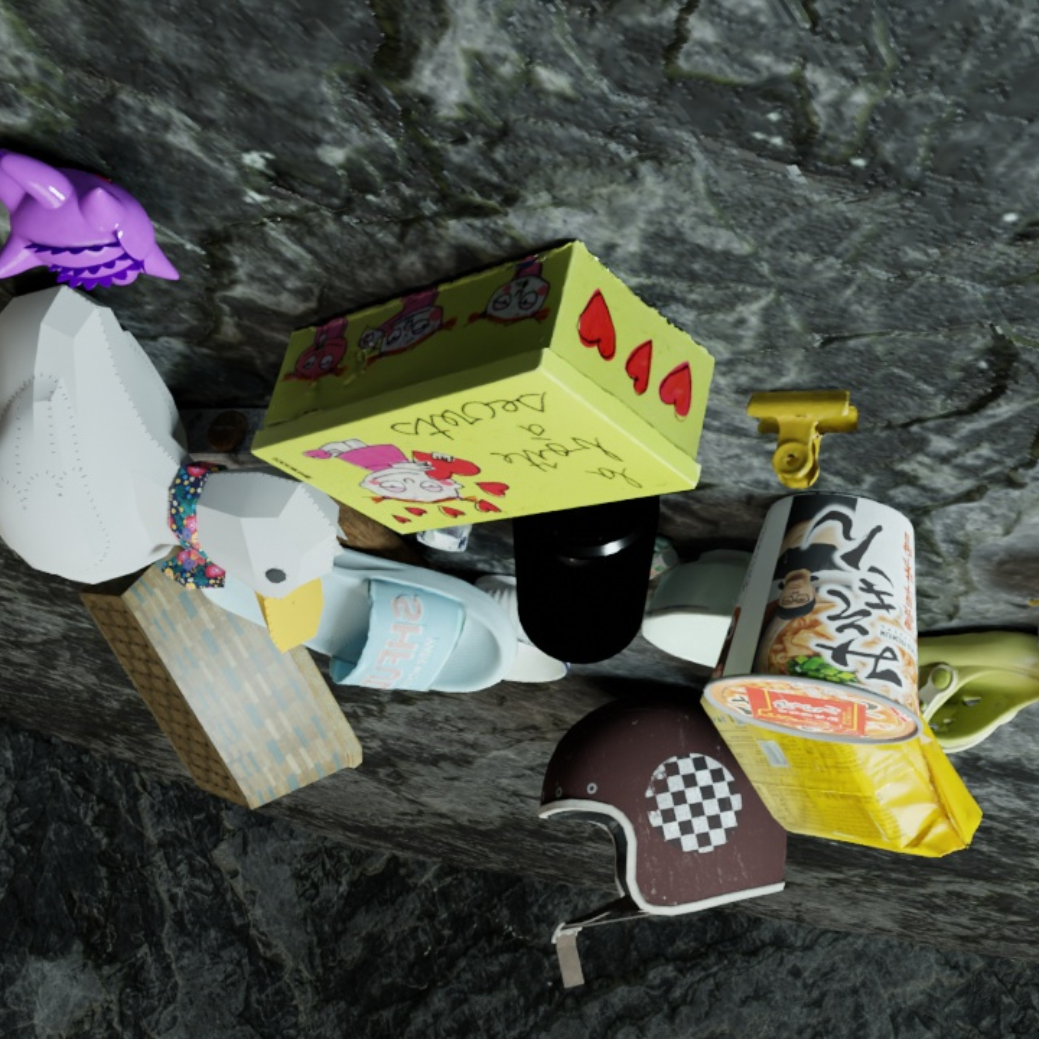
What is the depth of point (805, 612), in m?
0.727
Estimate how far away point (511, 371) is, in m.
0.647
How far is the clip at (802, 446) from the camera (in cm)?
67.3
